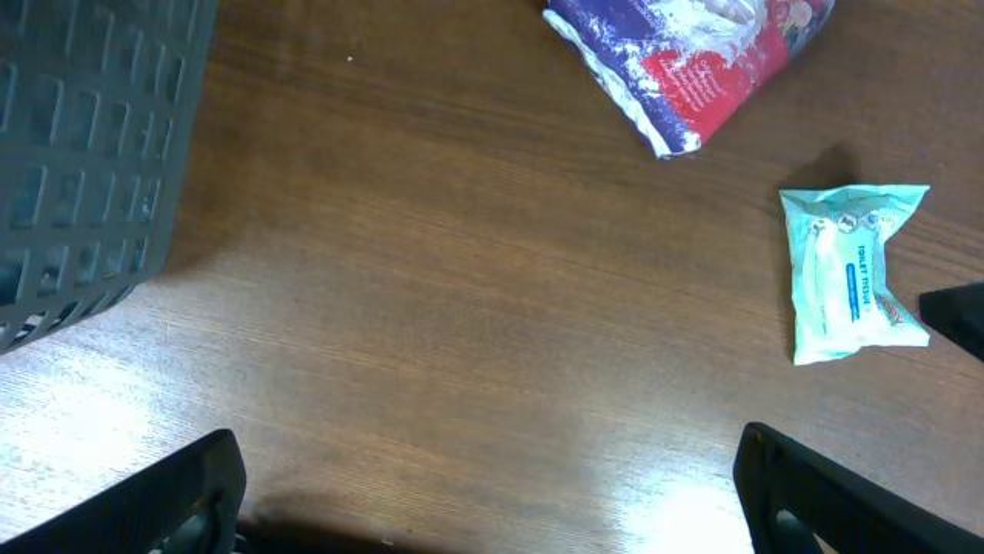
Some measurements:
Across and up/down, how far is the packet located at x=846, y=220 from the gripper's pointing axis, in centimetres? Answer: right: 23.5cm, then down: 3.9cm
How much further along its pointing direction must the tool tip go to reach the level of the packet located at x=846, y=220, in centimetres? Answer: 24.3cm
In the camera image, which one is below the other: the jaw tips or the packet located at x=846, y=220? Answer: the jaw tips
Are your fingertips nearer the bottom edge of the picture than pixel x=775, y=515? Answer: no
